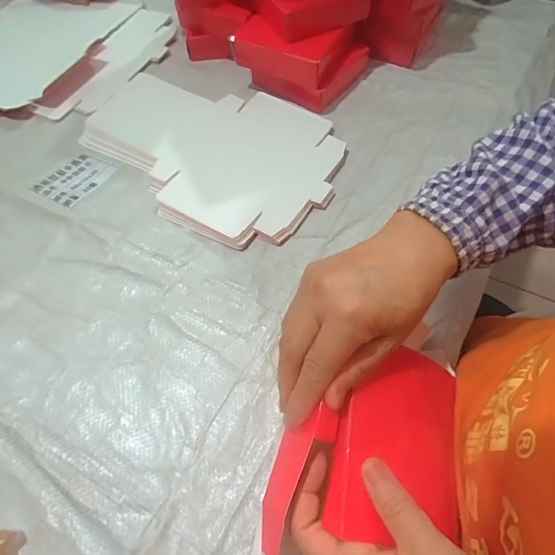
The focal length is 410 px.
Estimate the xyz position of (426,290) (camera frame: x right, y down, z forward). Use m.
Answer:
(0.095, 0.009, 0.260)

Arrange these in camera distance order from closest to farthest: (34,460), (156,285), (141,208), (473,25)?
(34,460), (156,285), (141,208), (473,25)

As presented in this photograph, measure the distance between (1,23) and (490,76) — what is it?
780mm

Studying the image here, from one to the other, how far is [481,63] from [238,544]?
72.1 cm

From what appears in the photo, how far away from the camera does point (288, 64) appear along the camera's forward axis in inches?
21.51

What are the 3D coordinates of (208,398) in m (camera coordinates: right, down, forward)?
(-0.068, 0.119, 0.402)

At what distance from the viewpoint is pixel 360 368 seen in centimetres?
25.6

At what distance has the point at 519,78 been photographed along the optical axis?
63.1 centimetres

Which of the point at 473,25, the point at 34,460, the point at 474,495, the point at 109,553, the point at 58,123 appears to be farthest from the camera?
the point at 473,25

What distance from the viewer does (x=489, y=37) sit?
0.661 metres

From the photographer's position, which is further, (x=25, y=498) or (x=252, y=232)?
(x=252, y=232)

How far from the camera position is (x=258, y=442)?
1.245ft

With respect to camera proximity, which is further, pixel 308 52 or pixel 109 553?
pixel 308 52

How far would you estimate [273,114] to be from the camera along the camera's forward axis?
57.8 centimetres

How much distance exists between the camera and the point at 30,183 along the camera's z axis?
20.45 inches

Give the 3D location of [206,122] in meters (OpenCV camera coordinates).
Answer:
(-0.101, -0.218, 0.575)

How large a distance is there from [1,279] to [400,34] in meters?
0.629

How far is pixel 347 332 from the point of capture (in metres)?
0.236

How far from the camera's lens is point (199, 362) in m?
0.419

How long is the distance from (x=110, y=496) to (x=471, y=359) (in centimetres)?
34.4

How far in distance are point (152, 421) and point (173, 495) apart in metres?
0.070

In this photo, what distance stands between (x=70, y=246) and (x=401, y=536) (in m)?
0.445

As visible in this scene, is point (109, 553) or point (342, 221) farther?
point (342, 221)
